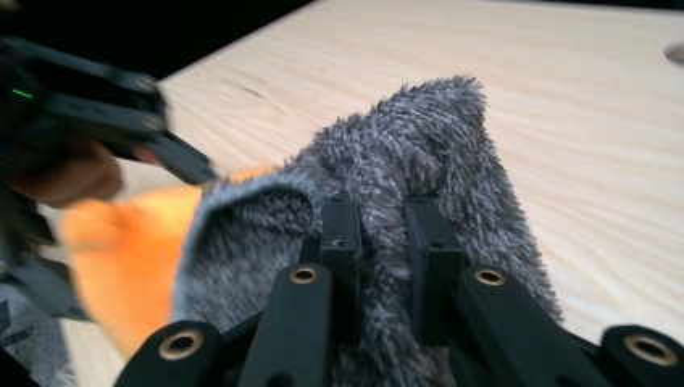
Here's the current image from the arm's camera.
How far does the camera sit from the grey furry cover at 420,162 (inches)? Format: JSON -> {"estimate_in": 3.9}
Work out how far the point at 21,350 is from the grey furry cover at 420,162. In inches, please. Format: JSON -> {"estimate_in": 59.3}
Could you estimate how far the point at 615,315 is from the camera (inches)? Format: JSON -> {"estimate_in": 6.9}
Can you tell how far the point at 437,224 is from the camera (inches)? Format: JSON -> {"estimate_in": 3.3}
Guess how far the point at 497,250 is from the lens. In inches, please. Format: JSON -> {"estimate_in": 4.2}
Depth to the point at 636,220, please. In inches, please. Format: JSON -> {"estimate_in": 8.2}
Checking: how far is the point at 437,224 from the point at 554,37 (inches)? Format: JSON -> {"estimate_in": 15.9}
